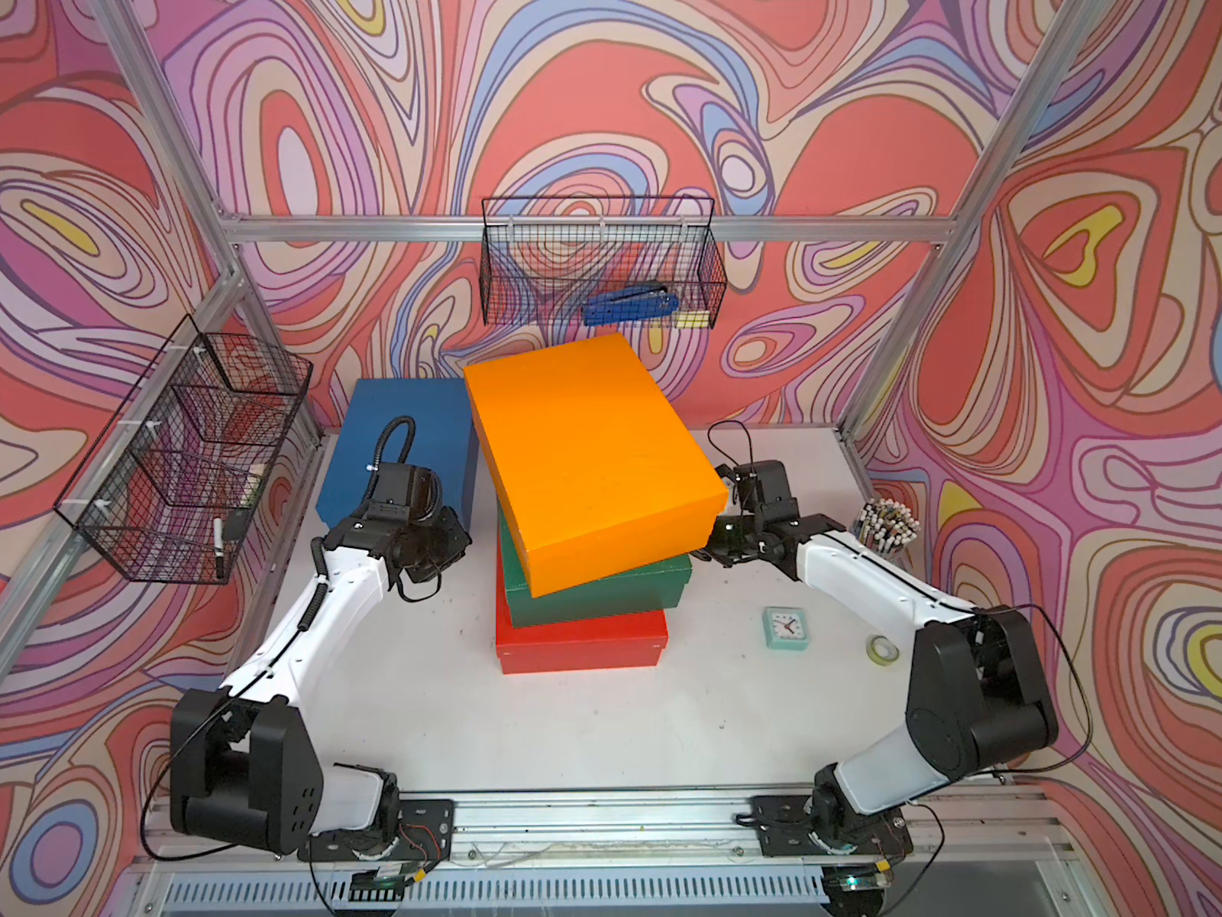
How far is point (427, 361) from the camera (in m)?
1.14
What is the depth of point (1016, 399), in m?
0.81
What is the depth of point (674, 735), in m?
0.83
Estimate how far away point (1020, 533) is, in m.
0.80
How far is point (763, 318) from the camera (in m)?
1.07
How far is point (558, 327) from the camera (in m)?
1.09
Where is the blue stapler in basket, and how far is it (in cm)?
(633, 303), 83.0 cm
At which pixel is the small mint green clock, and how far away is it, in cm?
(784, 629), 91.4 cm
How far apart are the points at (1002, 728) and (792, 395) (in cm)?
86.4
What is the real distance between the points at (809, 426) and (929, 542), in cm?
36.6
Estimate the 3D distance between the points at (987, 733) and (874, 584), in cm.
14.5
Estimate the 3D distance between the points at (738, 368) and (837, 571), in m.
0.67
